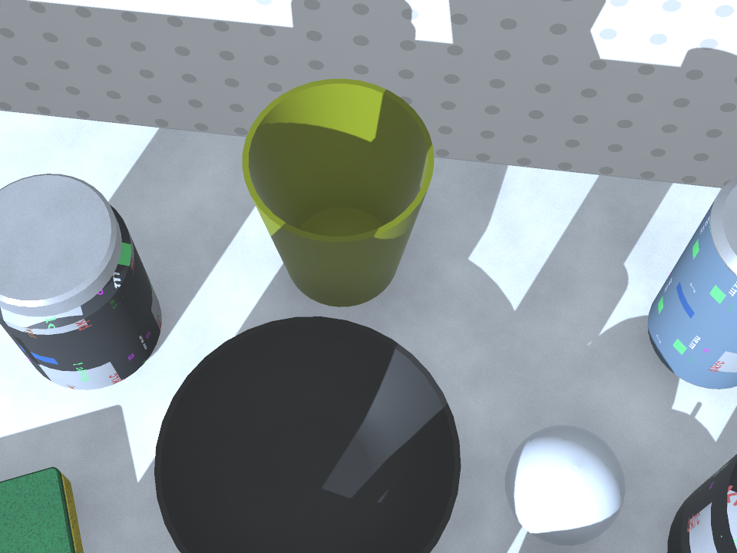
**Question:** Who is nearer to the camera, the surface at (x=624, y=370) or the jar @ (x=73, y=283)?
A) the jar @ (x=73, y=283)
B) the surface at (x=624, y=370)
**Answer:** A

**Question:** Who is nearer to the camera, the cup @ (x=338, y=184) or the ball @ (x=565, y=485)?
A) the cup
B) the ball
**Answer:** B

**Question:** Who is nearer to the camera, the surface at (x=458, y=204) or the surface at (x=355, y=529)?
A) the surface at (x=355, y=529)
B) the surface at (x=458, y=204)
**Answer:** A

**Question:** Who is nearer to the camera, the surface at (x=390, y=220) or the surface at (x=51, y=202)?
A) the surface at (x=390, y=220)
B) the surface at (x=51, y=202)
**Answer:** B

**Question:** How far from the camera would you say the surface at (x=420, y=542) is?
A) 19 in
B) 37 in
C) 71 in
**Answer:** A

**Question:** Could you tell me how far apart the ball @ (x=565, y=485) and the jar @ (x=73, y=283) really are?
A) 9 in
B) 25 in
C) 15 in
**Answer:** A

